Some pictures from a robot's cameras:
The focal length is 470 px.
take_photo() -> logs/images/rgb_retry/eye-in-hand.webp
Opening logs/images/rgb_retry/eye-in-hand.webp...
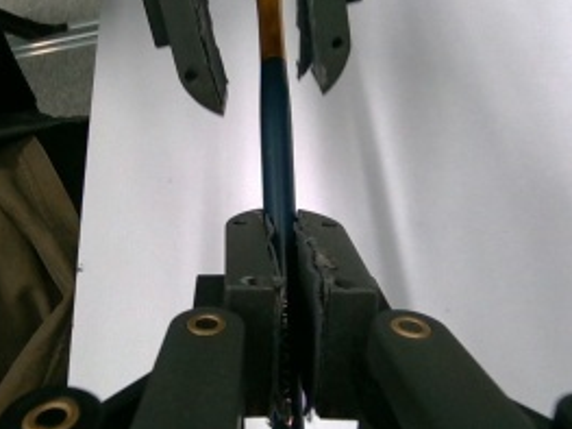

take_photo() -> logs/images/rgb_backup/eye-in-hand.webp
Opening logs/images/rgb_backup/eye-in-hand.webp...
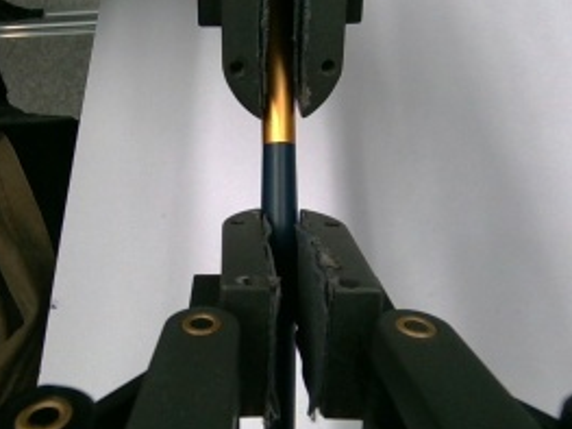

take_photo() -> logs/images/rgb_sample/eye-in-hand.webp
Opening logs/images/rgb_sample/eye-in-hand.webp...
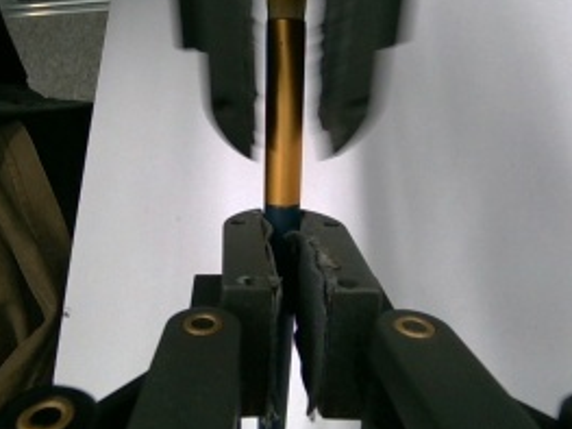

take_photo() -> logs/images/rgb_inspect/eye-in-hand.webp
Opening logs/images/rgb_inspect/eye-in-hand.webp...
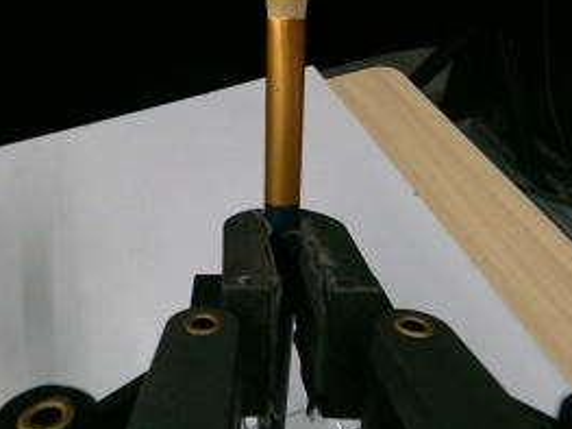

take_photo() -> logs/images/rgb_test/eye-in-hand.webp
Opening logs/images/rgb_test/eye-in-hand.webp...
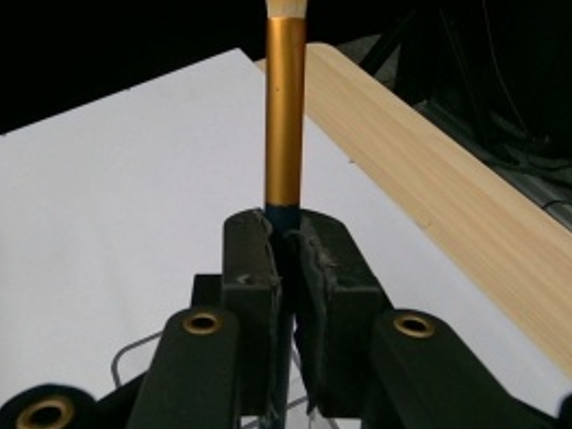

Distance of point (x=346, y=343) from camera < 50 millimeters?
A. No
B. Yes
A
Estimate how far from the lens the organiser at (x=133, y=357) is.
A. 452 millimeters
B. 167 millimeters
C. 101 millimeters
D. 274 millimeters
D
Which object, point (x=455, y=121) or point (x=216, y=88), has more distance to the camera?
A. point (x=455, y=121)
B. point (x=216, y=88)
A
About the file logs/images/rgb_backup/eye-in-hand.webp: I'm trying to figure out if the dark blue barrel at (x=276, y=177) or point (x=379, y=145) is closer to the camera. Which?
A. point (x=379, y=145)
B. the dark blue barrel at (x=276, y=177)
B
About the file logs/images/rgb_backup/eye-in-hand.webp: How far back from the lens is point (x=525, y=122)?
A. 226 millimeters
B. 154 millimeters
A
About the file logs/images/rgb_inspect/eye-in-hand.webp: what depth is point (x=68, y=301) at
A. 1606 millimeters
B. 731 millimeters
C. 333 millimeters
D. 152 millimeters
C
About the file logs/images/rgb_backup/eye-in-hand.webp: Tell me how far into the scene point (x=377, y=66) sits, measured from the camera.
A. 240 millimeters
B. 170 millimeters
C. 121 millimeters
A
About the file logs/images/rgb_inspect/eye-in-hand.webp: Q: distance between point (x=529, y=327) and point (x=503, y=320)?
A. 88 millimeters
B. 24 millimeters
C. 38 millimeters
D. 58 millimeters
C
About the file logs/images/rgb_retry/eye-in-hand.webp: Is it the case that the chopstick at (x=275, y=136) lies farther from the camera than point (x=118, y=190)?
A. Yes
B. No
B
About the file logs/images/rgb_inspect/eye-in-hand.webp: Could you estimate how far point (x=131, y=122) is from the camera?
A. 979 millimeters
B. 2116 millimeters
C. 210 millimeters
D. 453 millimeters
D
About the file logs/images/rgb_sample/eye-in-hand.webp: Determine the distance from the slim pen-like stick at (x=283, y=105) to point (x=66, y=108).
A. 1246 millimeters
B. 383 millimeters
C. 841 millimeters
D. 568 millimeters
B
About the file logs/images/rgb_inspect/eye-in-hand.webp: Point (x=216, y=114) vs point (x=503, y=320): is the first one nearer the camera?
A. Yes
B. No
B
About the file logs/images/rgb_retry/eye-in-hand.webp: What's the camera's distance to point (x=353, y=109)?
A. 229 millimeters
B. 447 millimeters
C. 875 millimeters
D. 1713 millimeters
A
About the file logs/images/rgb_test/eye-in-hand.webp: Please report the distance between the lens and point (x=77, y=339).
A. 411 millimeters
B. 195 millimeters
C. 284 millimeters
C
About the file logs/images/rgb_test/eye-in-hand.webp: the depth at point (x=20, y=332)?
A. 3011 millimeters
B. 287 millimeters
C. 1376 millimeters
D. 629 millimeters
B
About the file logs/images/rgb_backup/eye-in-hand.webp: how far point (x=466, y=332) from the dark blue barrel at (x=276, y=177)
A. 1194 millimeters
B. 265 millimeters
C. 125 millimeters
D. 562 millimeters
C
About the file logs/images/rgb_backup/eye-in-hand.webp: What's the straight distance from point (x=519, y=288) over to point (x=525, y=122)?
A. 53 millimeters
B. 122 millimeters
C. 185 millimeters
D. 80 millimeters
D
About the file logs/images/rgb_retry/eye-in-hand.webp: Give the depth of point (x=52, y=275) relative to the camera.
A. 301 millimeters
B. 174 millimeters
A
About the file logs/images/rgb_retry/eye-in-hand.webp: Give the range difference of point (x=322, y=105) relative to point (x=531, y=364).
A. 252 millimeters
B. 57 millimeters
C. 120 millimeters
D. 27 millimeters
B
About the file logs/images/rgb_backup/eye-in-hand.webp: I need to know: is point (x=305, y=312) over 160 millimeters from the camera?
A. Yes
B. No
B
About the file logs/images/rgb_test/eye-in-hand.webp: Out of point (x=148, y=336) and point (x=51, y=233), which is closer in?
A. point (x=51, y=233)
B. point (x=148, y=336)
B
